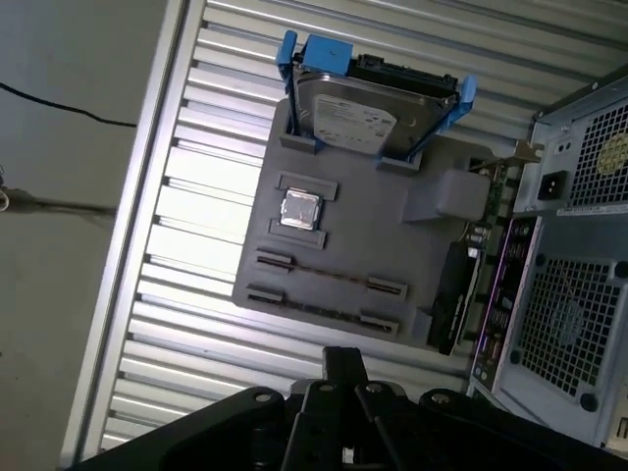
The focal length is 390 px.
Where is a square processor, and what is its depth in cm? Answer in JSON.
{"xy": [299, 205], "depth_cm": 36.1}
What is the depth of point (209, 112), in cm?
38.0
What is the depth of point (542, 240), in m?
0.315
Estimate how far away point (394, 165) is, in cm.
34.0
